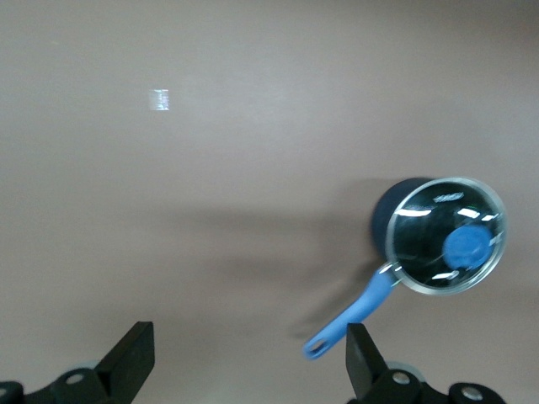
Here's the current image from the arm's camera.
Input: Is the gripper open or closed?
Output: It is open
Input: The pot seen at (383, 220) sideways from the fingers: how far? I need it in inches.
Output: Right 6.7 in
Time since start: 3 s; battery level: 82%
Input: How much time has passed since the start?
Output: 3 seconds have passed since the start.
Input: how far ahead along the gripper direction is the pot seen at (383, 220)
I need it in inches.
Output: 12.1 in
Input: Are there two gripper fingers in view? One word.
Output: Yes
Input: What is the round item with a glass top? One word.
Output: Pot
